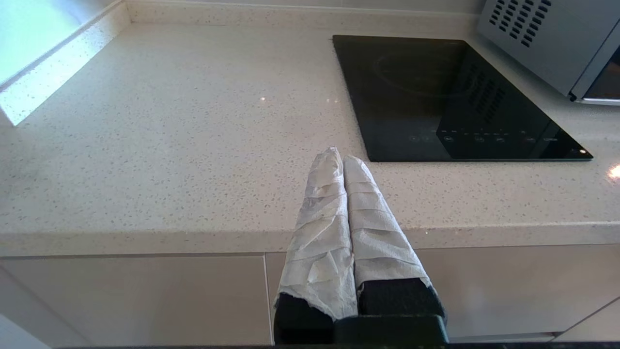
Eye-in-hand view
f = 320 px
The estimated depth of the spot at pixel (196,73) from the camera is 0.572 m.
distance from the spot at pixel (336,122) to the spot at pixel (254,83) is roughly 0.178 m
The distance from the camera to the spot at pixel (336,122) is 0.475 m.
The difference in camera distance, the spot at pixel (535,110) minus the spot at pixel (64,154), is 0.109 m.
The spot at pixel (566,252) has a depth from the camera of 0.385 m.
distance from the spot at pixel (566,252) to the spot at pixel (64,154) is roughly 0.645 m
